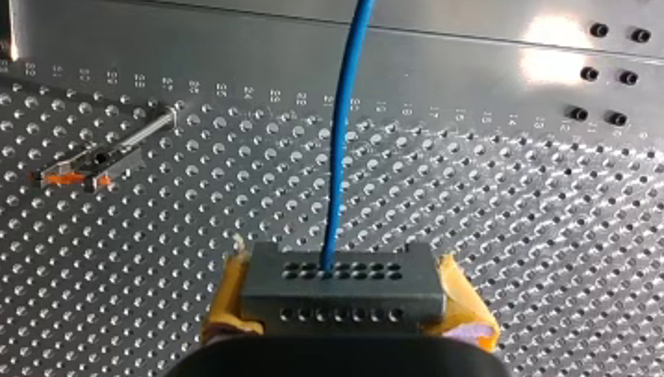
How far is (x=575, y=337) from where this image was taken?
480mm

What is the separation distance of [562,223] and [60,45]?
1.329ft

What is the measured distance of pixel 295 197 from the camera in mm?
443

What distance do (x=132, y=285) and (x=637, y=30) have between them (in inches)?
17.11

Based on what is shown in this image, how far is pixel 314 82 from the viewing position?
41.4cm

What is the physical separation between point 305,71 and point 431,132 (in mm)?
106

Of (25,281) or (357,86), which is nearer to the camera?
(357,86)

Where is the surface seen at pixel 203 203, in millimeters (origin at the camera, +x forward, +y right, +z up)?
(445, -103, -12)

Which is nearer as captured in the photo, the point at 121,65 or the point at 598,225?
the point at 121,65

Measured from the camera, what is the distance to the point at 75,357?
1.616ft

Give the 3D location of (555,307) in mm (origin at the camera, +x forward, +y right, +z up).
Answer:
(471, 189, -100)

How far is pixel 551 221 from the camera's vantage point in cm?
44.7

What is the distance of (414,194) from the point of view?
0.442 metres

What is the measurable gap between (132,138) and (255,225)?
13.4 centimetres

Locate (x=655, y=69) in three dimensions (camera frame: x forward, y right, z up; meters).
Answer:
(0.408, 0.236, 0.086)

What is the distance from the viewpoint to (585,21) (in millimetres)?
399

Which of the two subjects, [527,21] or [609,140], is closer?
[527,21]

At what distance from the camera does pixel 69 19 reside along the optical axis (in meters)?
0.402

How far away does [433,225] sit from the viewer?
44.9cm

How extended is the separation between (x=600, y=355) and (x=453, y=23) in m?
0.313

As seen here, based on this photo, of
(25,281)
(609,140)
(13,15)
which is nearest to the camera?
(13,15)

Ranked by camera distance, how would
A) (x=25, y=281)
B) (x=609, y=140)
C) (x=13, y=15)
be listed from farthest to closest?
(x=25, y=281)
(x=609, y=140)
(x=13, y=15)

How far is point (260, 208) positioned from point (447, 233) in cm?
15.2
